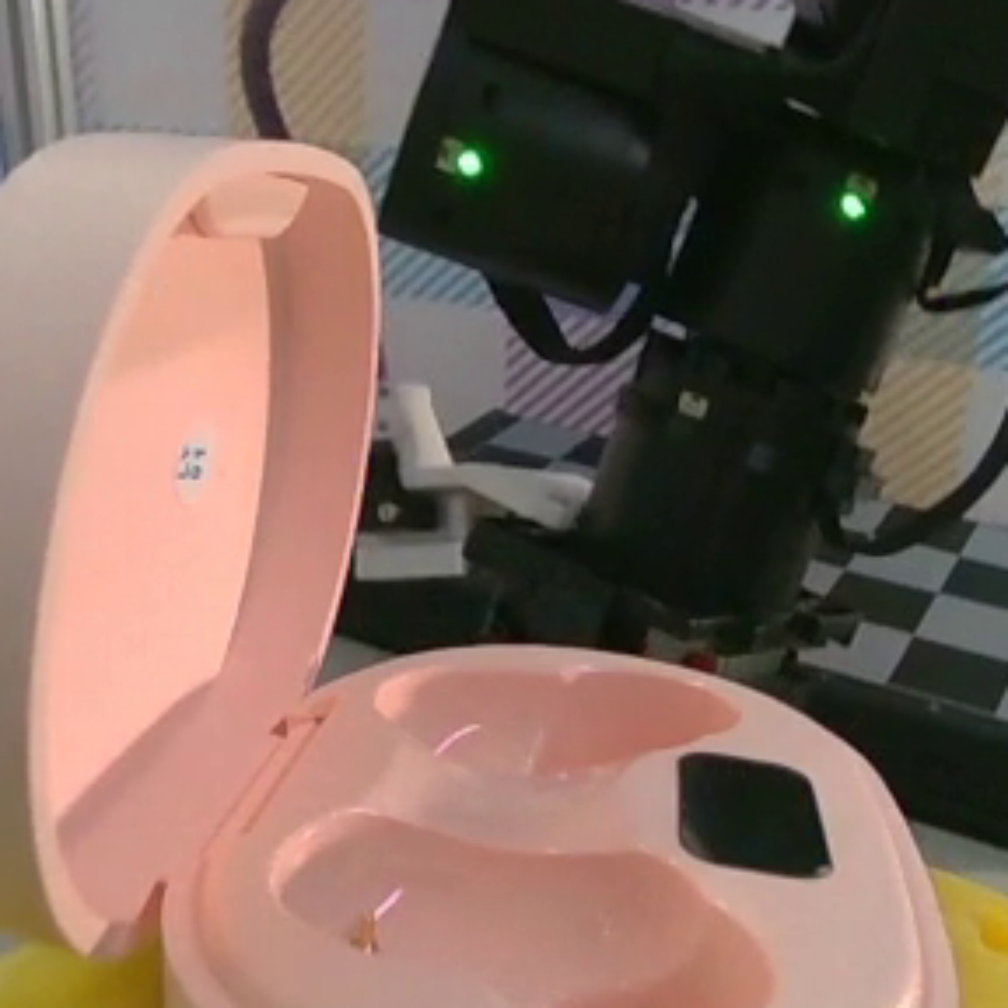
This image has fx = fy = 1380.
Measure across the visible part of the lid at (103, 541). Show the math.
Real size: about 3.7 cm
Opposite edges: (17, 932), (192, 142)
Size in pixels = sqrt((192 - 17)^2 + (932 - 142)^2) = 809 px
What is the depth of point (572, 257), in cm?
30.3
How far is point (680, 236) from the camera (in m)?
0.322
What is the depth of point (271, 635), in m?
0.102
